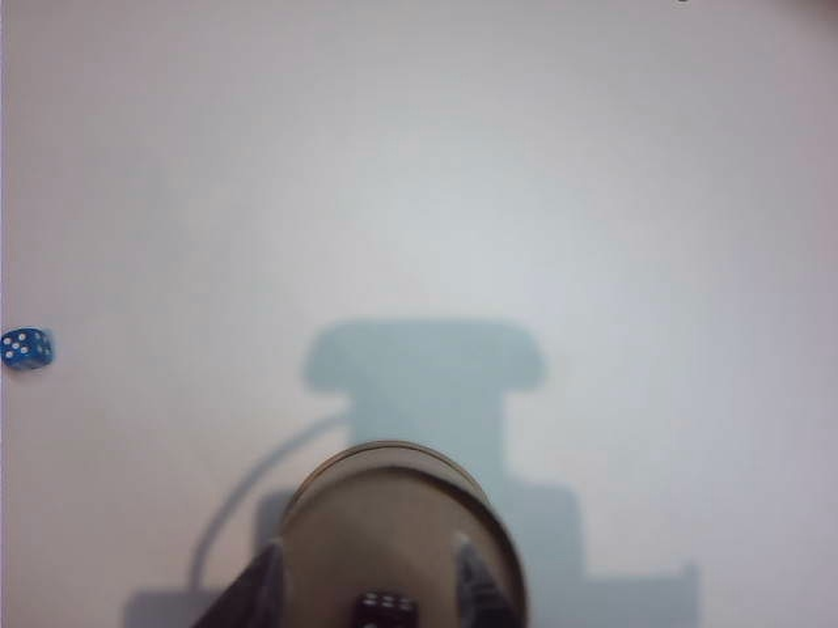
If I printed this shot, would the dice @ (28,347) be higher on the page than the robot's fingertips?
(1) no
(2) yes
2
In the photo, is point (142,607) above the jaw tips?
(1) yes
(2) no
2
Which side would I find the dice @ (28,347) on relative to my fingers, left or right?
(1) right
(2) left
2
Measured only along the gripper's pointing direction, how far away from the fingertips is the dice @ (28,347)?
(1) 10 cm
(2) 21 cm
1
